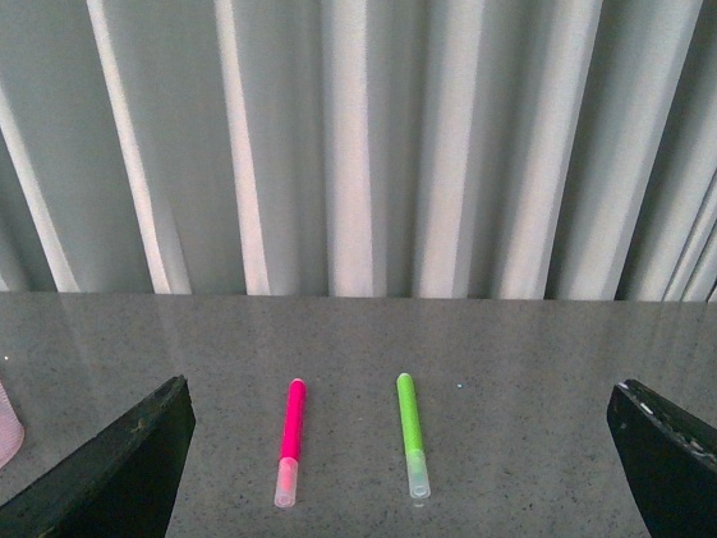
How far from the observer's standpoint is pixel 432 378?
1.716 ft

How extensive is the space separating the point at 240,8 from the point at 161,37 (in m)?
0.102

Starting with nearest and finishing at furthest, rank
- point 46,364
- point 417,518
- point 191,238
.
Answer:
1. point 417,518
2. point 46,364
3. point 191,238

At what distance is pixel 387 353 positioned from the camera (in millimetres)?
565

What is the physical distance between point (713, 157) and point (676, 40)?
0.137 metres

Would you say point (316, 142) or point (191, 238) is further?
point (191, 238)

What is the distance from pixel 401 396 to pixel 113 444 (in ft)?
1.400

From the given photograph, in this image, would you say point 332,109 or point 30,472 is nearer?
point 30,472

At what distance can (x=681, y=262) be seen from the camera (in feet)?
2.070

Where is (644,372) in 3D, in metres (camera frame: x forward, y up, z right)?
(0.537, -0.110, 0.303)

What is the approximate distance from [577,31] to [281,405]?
1.513 feet

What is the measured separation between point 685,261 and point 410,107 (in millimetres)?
386

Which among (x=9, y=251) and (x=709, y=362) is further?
(x=9, y=251)

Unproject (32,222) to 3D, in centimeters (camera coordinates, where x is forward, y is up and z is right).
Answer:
(65.8, 6.1, -42.9)

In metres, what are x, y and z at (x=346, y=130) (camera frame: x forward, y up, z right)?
(0.571, 0.154, -0.013)

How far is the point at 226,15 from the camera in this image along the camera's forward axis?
498 millimetres

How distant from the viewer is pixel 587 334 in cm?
60.1

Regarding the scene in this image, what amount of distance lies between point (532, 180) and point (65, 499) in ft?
1.919

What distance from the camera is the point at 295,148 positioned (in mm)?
615

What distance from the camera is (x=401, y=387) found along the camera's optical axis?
1.623 ft

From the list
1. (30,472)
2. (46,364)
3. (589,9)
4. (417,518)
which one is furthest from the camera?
(46,364)

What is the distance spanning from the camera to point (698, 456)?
0.075 m

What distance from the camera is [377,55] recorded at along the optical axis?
0.534 meters
